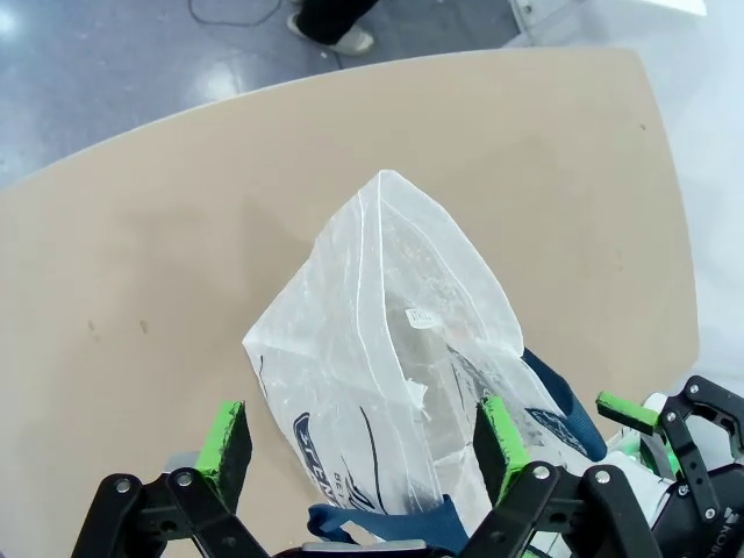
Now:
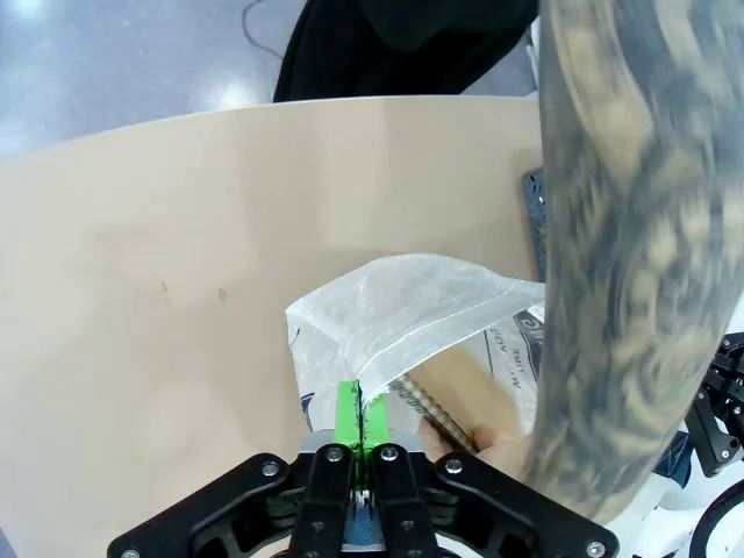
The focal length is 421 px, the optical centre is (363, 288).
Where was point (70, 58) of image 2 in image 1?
[34, 82]
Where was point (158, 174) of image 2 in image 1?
[68, 218]
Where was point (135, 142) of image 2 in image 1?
[42, 189]
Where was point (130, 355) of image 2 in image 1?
[73, 399]
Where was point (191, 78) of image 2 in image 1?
[155, 79]
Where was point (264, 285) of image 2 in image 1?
[186, 314]
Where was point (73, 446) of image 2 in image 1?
[43, 487]
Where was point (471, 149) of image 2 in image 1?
[408, 124]
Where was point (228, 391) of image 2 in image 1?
[169, 424]
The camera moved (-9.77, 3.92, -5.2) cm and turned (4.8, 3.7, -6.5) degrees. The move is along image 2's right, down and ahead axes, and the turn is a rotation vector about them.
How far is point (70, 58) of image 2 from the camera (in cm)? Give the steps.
In image 1: (34, 82)
Lens distortion: too large to triangulate
Depth by eye ≈ 103.4 cm
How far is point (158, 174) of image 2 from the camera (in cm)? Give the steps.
In image 1: (68, 218)
Lens distortion: too large to triangulate
Depth by eye ≈ 37.8 cm
